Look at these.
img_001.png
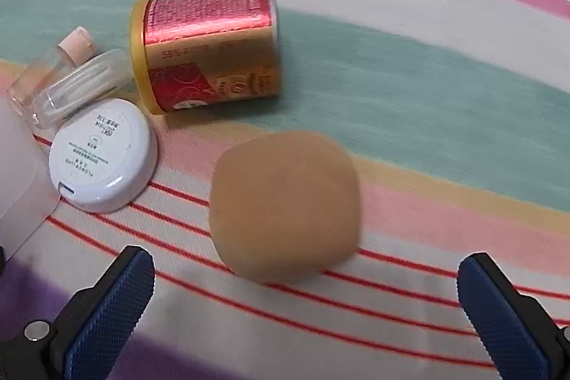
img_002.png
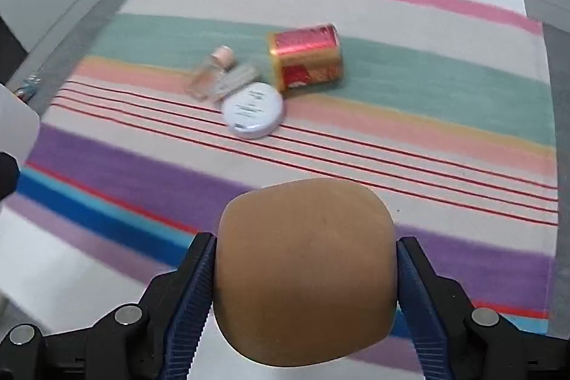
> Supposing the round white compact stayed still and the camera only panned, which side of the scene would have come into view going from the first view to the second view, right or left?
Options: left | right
left
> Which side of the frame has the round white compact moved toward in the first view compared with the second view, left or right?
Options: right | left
left
